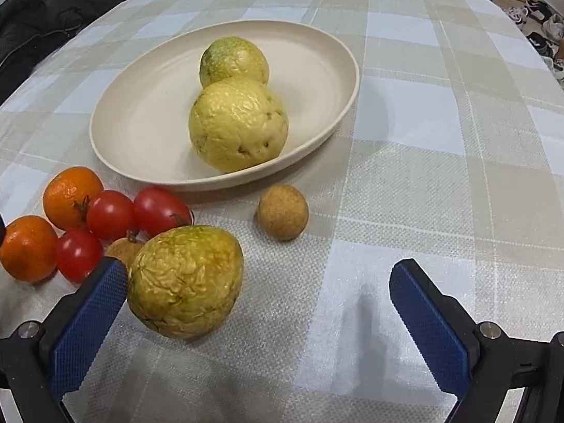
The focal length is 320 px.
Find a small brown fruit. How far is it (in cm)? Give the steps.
Location: (283, 215)
Edges: (282, 185), (282, 240)
Size in pixels = 240 - 185 = 55 px
Real size ≈ 2.7 cm
Depth = focal length * real size / size in pixels = 320 * 2.7 / 55 = 15.7 cm
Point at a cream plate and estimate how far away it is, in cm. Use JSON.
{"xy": [139, 135], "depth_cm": 22.9}
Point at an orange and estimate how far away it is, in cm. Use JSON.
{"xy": [67, 196], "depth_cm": 16.3}
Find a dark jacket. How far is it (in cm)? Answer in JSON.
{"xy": [1, 54], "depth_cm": 57.1}
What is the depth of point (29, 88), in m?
0.372
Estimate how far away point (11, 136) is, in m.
0.295
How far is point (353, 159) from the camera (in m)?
0.191
